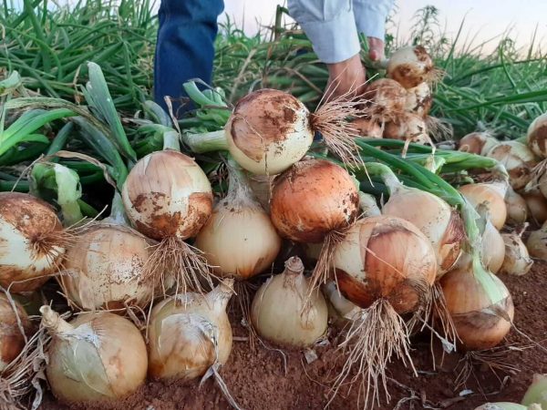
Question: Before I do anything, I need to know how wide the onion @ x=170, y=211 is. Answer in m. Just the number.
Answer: 0.078

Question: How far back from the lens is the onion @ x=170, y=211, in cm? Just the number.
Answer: 79.8

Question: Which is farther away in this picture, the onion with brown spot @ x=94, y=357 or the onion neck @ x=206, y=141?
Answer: onion neck

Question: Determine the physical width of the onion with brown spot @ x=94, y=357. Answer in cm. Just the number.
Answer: 8.5

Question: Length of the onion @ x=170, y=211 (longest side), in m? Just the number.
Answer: 0.132

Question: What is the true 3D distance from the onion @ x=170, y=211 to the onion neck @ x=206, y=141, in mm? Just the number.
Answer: 110

